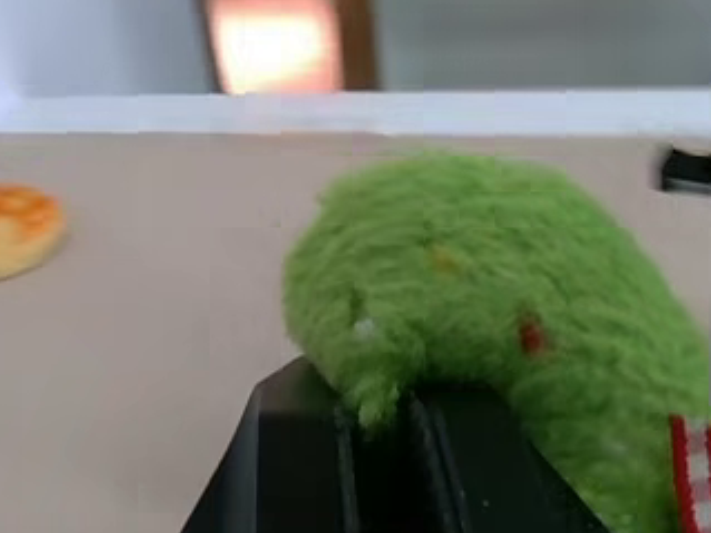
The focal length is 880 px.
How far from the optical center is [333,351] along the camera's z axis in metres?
0.08

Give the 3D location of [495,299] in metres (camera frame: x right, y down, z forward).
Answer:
(0.013, 0.003, 0.086)

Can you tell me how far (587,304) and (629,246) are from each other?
0.044ft

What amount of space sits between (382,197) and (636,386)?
0.03 m

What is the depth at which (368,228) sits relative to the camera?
3.55 inches

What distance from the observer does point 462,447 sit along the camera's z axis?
7.2 cm

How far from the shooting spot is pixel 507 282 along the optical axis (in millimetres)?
88

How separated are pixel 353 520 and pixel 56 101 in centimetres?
82.7

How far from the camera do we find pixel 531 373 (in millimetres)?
87

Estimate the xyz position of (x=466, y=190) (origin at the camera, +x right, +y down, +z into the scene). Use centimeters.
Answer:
(1.2, -0.8, 9.5)

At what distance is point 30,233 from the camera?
561mm

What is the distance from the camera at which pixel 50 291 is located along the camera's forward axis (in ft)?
1.76

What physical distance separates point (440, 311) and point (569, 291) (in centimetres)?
1.6

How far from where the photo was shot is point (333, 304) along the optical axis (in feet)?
0.28

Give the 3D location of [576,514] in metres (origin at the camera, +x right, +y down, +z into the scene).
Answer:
(0.017, 0.019, 0.067)

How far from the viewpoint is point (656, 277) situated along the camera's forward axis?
3.99 inches

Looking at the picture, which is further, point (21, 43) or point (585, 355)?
point (21, 43)

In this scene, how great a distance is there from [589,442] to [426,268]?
2.4cm
